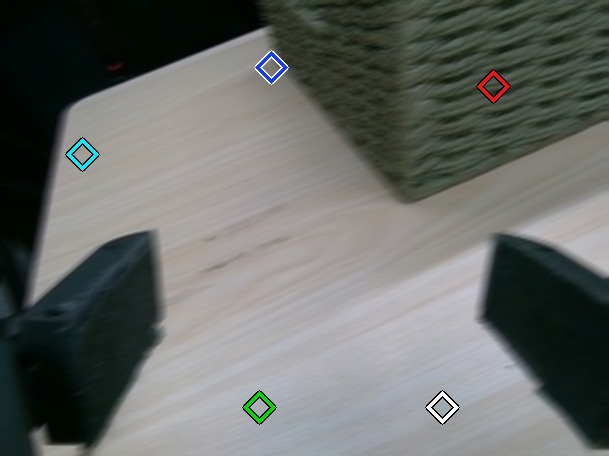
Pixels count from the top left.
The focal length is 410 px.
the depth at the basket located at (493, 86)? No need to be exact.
approx. 21 centimetres
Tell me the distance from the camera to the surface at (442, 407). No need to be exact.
approx. 16 centimetres
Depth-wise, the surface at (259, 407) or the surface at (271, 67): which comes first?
the surface at (259, 407)
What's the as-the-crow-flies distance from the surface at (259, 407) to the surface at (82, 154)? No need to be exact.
approx. 30 centimetres
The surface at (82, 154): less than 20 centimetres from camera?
no
